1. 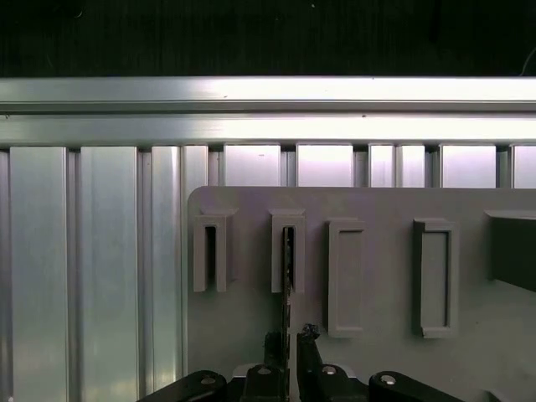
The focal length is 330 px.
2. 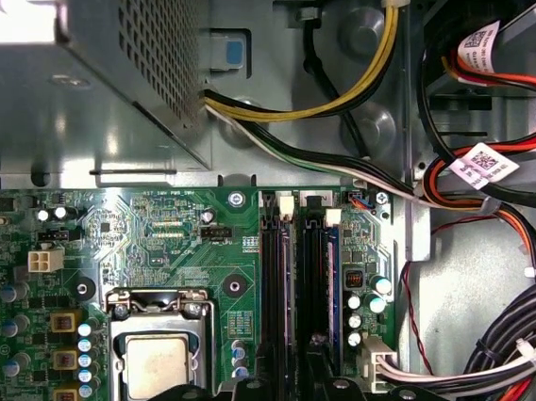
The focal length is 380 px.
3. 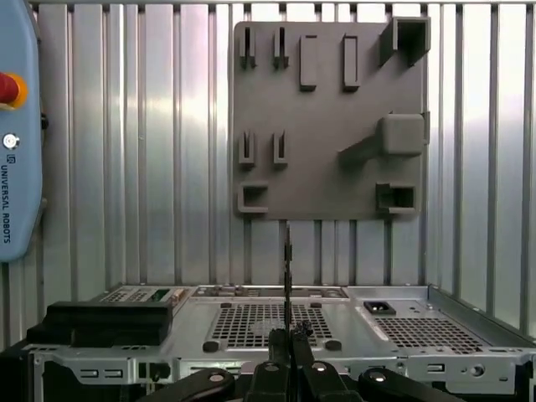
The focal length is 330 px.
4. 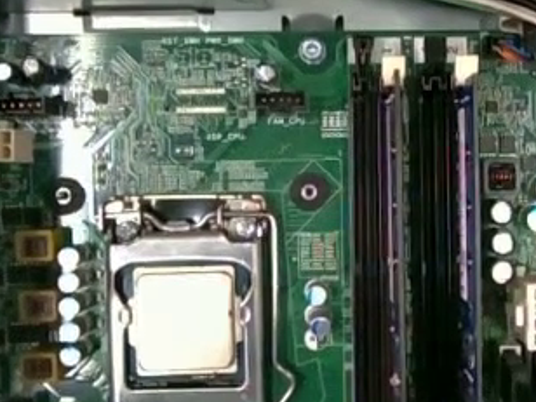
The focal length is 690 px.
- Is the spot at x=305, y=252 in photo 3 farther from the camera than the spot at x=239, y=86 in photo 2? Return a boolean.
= True
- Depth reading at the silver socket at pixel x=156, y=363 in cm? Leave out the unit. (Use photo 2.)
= 17.7
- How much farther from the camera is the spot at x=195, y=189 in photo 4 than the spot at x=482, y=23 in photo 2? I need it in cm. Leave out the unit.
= 8.6
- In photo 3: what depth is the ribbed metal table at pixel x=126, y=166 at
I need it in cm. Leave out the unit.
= 37.1
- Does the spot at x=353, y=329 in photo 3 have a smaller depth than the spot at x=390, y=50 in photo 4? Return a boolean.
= False
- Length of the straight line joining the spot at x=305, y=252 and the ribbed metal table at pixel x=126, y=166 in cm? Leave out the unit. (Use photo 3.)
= 22.4
